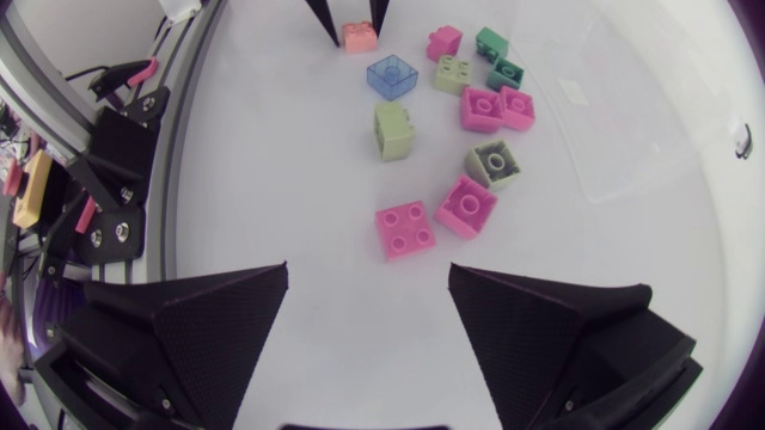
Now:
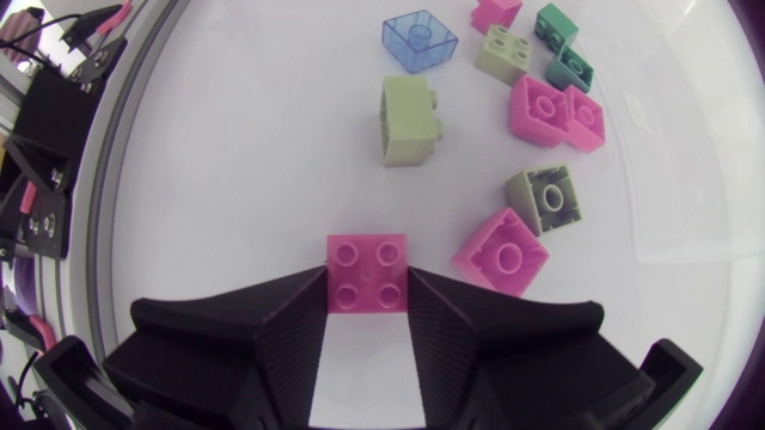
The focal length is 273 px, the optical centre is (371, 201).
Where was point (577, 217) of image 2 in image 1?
[517, 171]
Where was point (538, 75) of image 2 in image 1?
[480, 84]
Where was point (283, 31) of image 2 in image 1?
[295, 80]
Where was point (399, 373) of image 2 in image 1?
[417, 295]
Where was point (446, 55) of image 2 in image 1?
[412, 84]
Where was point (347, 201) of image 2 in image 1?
[362, 186]
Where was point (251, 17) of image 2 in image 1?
[266, 70]
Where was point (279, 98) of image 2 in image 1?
[303, 128]
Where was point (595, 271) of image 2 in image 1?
[549, 212]
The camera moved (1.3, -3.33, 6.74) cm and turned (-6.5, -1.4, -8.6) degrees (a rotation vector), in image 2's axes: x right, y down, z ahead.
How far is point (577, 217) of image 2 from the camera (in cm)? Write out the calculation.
Match in image 1: (517, 171)
Lens distortion: too large to triangulate
Depth by eye: about 10.7 cm
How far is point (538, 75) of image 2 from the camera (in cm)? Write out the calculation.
Match in image 1: (480, 84)
Lens distortion: too large to triangulate
Depth by eye: about 15.4 cm
